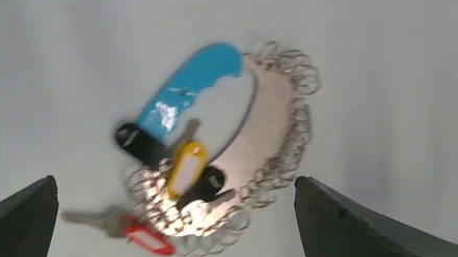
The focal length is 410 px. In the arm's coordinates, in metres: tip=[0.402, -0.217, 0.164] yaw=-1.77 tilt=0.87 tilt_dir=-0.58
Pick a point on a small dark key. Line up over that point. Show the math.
Small dark key: pixel (135, 141)
Where the gripper would land: (90, 147)
Gap right in the picture ~ 0.032 m
Gap up in the picture ~ 0.003 m
Picture right, in the arm's axes = (cos(yaw), sin(yaw)) = (cos(-1.77), sin(-1.77)) = (-0.198, -0.980)
Picture up, in the arm's axes = (-sin(yaw), cos(yaw)) = (0.980, -0.198)
Move = gap right * picture right + gap up * picture up = 0.032 * (-0.198, -0.980) + 0.003 * (0.980, -0.198) = (-0.003, -0.032) m
New position = tip + move = (0.402, -0.217) + (-0.003, -0.032) = (0.399, -0.249) m
Length of the move = sqrt((-0.003)**2 + (-0.032)**2) = 0.032 m
Lined up already (within 0.02 m)? 0.032 >= 0.02, so no
